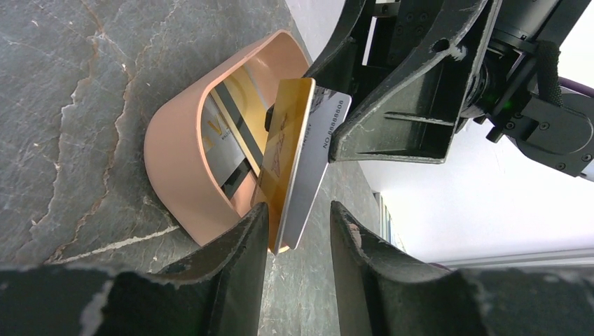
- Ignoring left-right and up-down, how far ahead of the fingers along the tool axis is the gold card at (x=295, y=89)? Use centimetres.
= 5.0
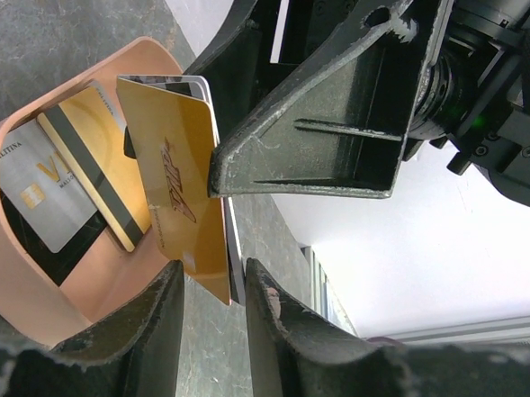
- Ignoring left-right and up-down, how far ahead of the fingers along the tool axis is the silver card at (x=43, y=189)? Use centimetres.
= 4.3
